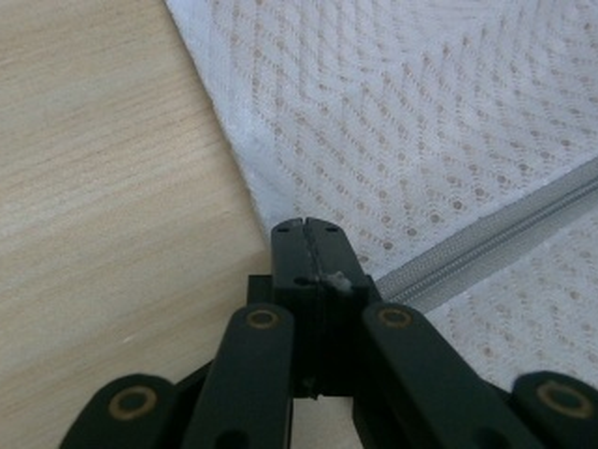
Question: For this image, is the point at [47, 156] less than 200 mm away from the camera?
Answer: yes

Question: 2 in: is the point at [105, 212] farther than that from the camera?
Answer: yes

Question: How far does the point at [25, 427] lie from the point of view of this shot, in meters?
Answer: 0.101 m from the camera.

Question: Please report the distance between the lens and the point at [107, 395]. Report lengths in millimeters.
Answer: I'd say 57 mm.

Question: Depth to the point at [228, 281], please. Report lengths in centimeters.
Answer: Close to 12.3 cm.

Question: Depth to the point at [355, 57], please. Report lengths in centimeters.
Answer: I'd estimate 14.5 cm.

